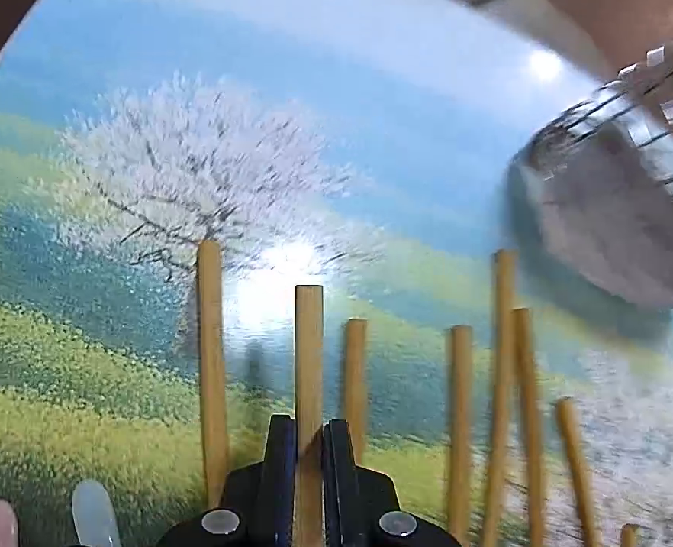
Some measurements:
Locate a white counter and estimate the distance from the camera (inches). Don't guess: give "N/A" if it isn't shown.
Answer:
N/A
Depth estimate for the point at (581, 338), please. Measure in inches. Roughly is fine.
Answer:
9 inches.
At which pixel can you see the table, and how far away, in inches? Don't guess: give "N/A" if it isn't shown.
Answer:
(146, 92), 7 inches
what depth is the point at (497, 149) at
Measure in inches. Roughly is fine.
Answer:
10 inches.
